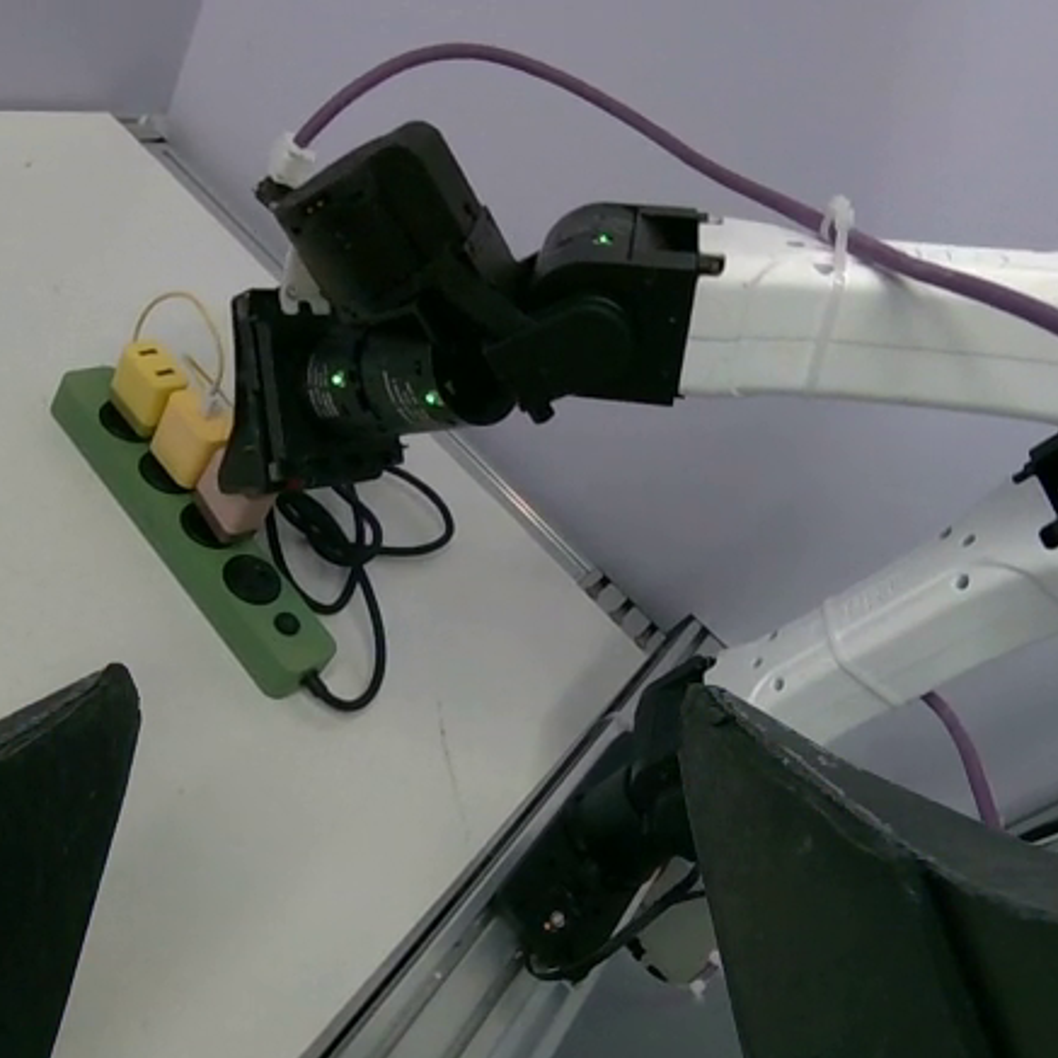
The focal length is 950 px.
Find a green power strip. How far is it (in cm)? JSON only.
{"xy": [240, 591], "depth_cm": 56.2}
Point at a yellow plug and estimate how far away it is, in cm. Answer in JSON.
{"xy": [148, 374], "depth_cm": 56.4}
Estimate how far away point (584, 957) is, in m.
0.55
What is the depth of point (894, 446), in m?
0.70
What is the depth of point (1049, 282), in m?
0.34
